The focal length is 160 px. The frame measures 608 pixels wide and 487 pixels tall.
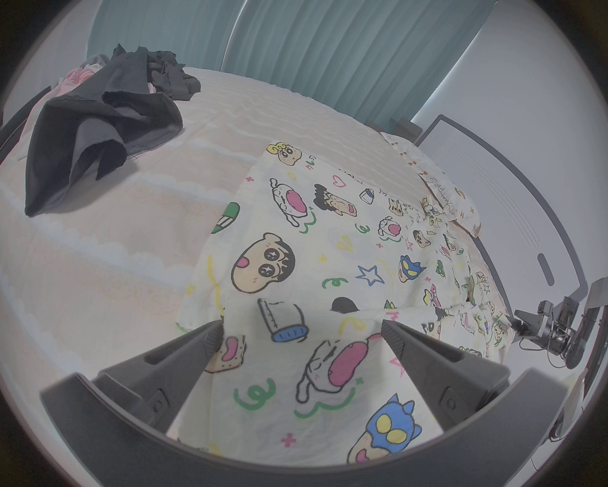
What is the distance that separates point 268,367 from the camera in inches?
2.87

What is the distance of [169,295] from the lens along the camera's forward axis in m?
0.08

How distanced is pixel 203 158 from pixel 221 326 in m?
0.17

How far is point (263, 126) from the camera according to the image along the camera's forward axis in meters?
0.26

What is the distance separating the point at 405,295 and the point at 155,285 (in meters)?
0.21

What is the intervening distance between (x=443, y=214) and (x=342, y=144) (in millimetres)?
372

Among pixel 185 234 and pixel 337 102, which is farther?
pixel 337 102

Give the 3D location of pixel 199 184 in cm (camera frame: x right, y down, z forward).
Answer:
(-9.5, -5.4, 13.1)

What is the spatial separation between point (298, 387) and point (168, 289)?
0.09 metres

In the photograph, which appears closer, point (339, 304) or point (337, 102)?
point (339, 304)

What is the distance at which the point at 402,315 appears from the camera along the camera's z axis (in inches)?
4.55

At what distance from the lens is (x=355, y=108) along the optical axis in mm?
1133

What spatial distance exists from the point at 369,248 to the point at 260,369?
0.503ft

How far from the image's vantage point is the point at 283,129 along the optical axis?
28.3 centimetres

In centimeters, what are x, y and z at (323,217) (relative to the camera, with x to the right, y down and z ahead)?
(2.1, -2.7, 17.1)

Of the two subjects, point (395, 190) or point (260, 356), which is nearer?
point (260, 356)

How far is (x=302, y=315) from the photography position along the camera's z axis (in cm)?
9.6

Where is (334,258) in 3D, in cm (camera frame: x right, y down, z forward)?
(2.8, 1.3, 14.6)

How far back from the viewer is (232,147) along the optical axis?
0.595 feet

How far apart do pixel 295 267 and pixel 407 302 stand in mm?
117

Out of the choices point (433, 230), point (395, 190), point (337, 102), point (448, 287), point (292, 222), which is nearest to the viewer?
point (292, 222)

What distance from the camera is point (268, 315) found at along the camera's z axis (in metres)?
0.09

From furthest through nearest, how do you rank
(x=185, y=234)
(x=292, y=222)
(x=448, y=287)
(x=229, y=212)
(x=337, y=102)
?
(x=337, y=102) → (x=448, y=287) → (x=292, y=222) → (x=229, y=212) → (x=185, y=234)
